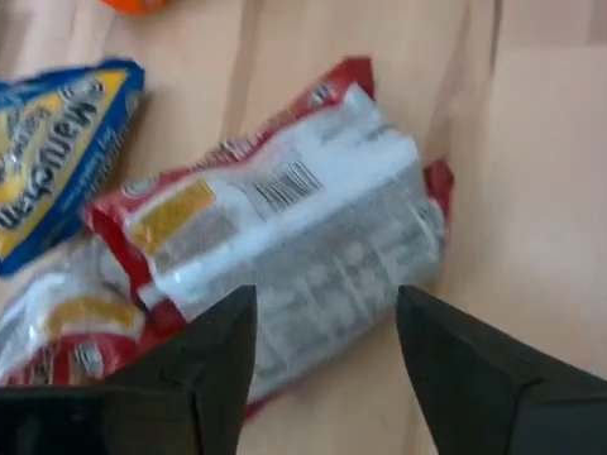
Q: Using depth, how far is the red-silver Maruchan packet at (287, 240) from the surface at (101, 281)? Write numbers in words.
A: ten centimetres
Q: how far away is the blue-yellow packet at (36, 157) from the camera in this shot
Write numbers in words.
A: nineteen centimetres
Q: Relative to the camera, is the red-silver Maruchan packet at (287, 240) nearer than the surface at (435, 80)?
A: yep
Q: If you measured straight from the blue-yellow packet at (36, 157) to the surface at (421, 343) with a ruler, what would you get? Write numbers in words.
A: twenty centimetres
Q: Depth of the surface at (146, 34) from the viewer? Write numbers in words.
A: twenty-five centimetres
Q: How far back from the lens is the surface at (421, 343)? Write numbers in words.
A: nine centimetres
